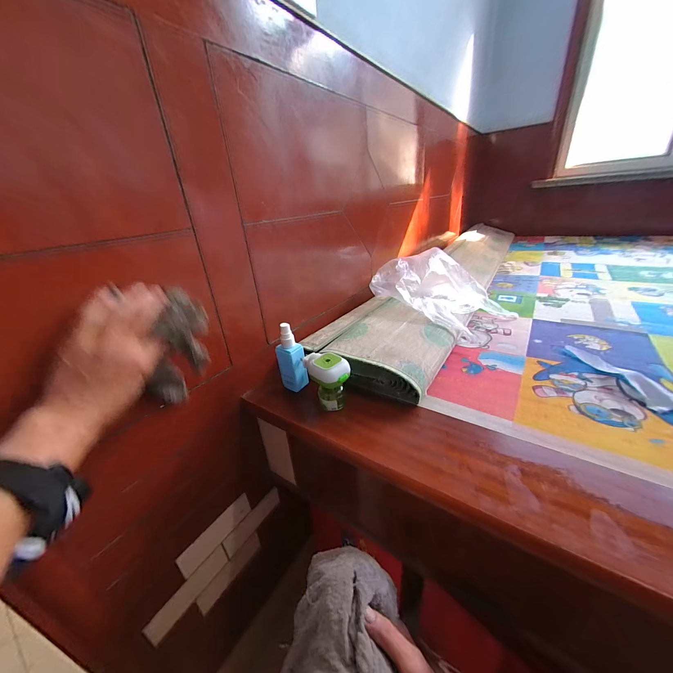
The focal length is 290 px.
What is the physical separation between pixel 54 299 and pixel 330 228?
472mm

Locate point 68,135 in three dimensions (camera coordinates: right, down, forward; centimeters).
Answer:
(-25.6, -19.2, 27.4)

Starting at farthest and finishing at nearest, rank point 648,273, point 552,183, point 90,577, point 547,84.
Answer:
point 552,183, point 547,84, point 648,273, point 90,577

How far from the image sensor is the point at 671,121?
128.1 cm

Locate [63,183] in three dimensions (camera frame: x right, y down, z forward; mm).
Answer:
(-266, -149, 279)

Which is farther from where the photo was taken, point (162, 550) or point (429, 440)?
point (162, 550)

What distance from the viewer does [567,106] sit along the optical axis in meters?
1.303

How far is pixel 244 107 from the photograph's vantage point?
0.413m

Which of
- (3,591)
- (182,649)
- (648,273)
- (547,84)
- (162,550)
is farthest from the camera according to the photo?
(547,84)

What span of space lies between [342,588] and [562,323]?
0.739 metres

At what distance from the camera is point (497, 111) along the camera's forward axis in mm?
1454

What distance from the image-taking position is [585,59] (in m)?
1.178

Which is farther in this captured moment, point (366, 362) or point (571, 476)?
point (366, 362)

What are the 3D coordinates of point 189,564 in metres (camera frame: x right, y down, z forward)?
(-0.248, 0.384, 0.480)

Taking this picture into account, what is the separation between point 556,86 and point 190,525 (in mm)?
2035

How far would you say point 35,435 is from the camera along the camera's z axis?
240 mm

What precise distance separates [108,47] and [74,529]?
518 millimetres

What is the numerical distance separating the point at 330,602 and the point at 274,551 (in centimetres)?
48.3

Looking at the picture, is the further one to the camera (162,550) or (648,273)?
(648,273)

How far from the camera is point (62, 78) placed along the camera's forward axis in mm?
264

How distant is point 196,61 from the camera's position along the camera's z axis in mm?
348

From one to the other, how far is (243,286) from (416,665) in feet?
1.590

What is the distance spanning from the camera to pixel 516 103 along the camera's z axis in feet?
4.559
